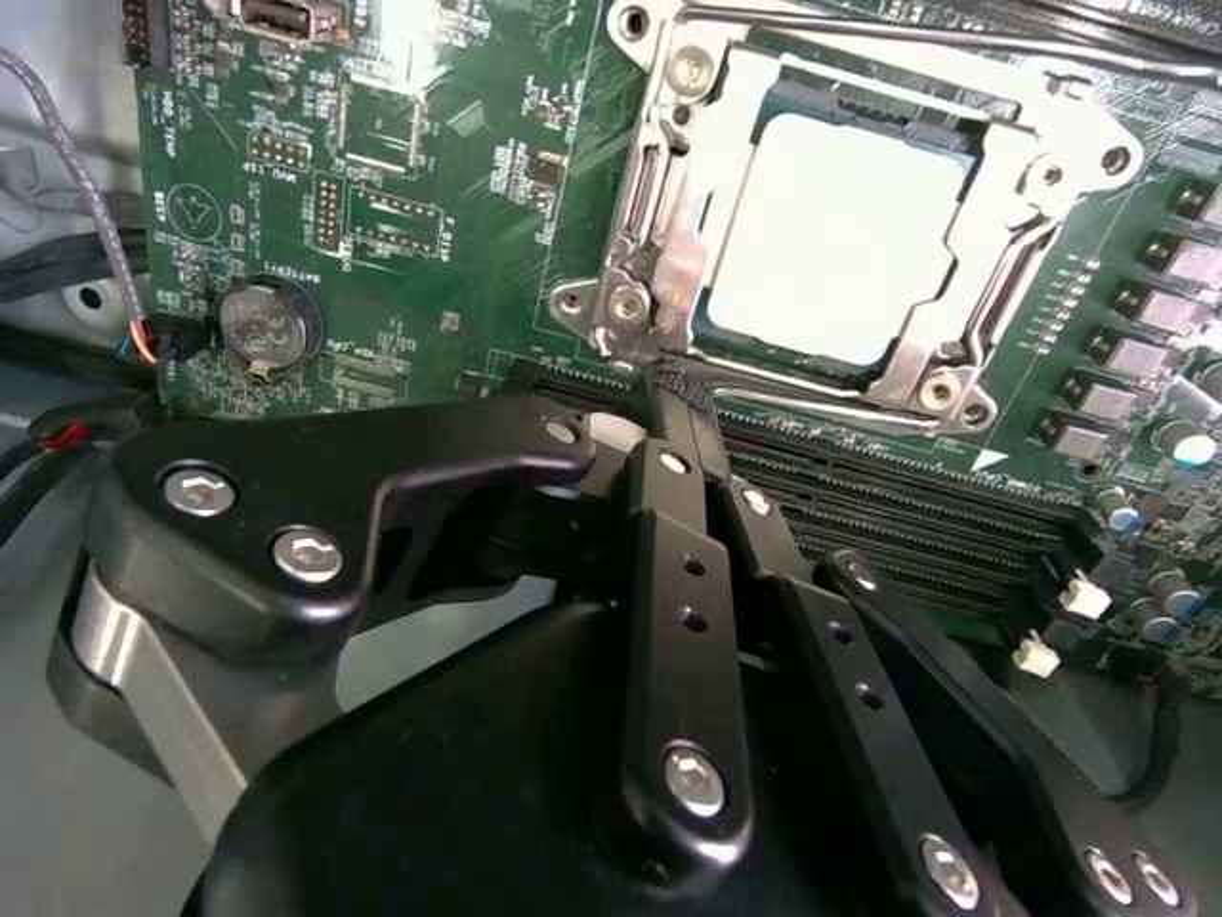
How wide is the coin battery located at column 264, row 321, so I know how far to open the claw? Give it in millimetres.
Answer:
22 millimetres
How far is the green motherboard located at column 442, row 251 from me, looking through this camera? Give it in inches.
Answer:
6.5 inches
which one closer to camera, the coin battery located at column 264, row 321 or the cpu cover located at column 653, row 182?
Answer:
the cpu cover
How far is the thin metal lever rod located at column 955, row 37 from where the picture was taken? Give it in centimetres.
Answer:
13.3 centimetres
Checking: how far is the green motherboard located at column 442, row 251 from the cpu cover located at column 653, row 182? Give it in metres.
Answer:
0.049 metres
